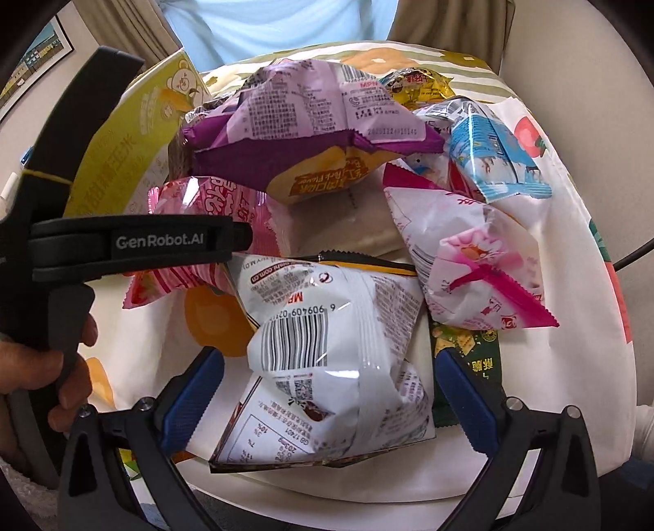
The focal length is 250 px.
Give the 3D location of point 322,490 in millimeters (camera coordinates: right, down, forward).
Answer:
(-3, 131, 113)

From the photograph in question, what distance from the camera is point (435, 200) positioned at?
123 millimetres

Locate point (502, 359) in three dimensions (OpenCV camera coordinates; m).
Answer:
(0.118, 0.054, 0.132)

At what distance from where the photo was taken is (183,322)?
18.1 centimetres

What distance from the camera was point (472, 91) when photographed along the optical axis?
0.526m

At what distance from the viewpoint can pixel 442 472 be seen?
107 mm

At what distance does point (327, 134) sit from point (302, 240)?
72 millimetres

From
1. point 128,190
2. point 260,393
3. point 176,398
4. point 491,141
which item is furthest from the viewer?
point 128,190

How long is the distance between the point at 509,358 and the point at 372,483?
0.395 ft

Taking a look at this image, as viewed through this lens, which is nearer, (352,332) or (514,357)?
(352,332)

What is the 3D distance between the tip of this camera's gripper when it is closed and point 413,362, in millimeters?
56

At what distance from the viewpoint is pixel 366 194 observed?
153 mm

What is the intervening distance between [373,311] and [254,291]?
4.9 cm

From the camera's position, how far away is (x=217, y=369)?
102 mm

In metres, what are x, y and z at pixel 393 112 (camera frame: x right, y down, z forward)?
(0.038, -0.095, 0.117)

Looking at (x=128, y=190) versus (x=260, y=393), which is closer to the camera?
(x=260, y=393)

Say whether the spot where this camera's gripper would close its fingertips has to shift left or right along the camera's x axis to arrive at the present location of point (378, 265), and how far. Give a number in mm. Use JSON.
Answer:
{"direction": "right", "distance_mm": 26}

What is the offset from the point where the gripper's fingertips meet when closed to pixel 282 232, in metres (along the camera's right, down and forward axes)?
(-0.031, -0.067, 0.036)

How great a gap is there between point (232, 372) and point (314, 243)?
0.106 meters

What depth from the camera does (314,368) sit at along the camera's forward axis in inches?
3.21

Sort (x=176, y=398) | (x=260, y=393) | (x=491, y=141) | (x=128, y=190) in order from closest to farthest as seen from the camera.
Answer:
(x=176, y=398) → (x=260, y=393) → (x=491, y=141) → (x=128, y=190)

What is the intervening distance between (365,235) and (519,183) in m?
0.113

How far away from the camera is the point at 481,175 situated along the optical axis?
105 mm

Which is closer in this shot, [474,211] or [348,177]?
[474,211]

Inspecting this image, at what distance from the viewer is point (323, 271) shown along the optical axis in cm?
10.1

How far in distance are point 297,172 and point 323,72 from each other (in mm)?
65

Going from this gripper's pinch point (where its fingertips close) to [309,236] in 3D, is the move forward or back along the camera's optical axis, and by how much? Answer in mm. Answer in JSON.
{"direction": "forward", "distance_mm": 30}
